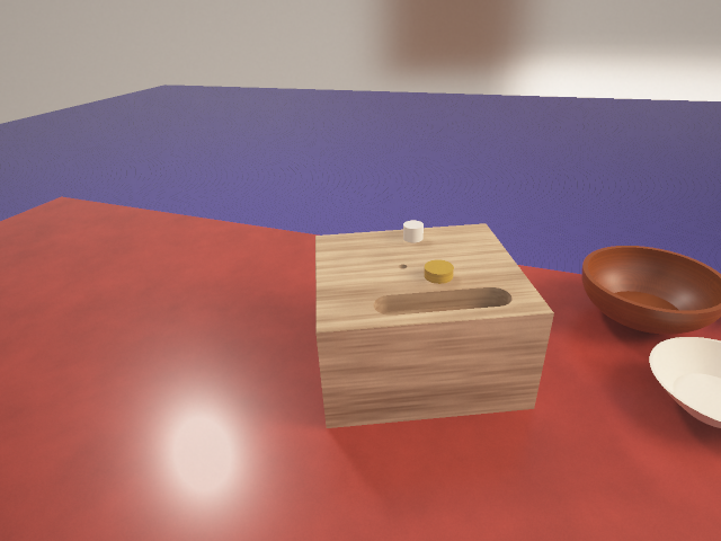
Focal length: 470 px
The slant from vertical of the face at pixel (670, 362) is 44°.
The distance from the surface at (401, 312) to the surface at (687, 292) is 27 cm.
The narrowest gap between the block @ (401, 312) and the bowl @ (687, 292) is 8 cm.
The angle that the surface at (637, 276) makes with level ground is 47°.
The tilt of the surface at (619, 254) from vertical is 8°.
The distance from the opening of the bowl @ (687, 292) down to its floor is 3 cm.
